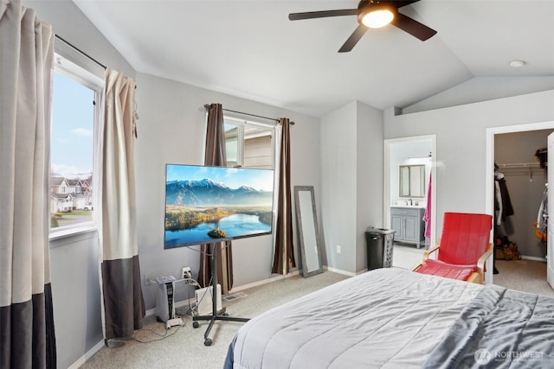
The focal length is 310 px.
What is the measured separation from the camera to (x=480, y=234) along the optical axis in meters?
3.68

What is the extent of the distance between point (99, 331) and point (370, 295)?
2.16 meters

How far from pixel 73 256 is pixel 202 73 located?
213 centimetres

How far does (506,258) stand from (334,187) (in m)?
3.48

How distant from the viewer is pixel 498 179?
536 centimetres

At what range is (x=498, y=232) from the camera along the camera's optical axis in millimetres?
5934

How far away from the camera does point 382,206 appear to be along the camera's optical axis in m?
5.14

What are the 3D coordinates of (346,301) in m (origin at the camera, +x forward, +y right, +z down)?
(1.81, 0.40, 0.68)

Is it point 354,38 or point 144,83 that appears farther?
point 144,83

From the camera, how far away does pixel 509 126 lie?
400cm

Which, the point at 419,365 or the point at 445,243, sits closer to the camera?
the point at 419,365

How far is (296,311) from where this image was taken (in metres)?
1.64

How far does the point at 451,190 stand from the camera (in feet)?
14.7

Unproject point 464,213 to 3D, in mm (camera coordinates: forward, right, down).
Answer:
(3871, 2324, 365)

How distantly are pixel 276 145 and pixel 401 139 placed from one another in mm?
2055

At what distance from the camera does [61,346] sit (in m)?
2.07

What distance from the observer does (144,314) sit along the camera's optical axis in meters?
3.00

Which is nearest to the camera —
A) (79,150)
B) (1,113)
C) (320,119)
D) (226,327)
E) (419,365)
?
(419,365)

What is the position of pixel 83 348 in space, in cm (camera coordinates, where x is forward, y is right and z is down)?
(230, -142, 121)

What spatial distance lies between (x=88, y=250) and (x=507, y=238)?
6570 mm

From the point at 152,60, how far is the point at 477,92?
4348 millimetres

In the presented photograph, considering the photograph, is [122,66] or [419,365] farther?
[122,66]

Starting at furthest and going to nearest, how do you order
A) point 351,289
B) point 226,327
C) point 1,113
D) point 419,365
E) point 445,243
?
point 445,243 > point 226,327 > point 351,289 > point 1,113 > point 419,365
